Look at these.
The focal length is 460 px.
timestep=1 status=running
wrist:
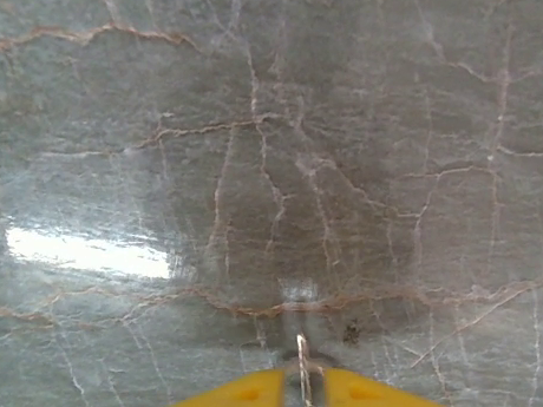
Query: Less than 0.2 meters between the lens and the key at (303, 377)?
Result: Yes.
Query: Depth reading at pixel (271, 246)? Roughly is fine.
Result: 0.09 meters.
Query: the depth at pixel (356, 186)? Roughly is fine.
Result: 0.09 meters.
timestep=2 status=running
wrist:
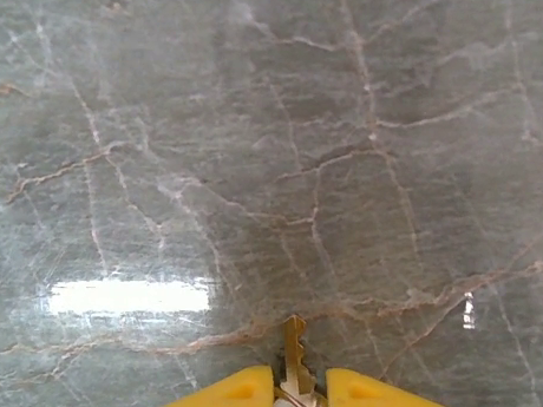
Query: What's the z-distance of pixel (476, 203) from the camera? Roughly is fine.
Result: 0.08 meters.
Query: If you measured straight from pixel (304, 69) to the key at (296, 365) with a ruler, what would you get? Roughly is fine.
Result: 0.06 meters.
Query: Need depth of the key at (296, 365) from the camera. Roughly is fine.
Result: 0.09 meters.
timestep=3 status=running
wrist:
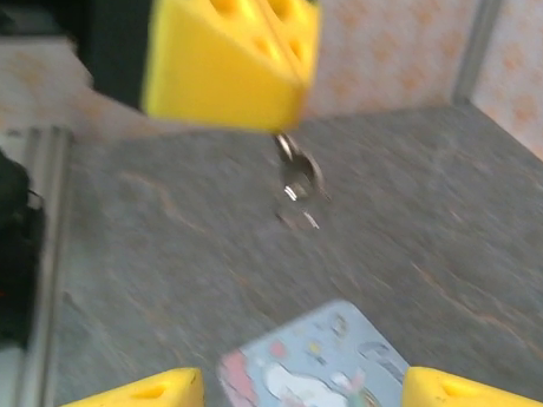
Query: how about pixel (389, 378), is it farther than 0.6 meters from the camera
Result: No.
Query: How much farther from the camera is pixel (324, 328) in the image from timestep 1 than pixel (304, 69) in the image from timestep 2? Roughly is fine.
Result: 0.03 meters.
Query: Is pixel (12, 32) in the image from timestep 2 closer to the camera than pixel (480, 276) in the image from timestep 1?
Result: Yes.
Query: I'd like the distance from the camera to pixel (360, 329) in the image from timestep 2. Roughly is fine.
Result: 0.09 meters.
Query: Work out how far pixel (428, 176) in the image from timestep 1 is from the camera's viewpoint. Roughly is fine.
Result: 0.09 meters.
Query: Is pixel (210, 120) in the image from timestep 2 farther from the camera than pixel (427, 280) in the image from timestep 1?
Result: No.
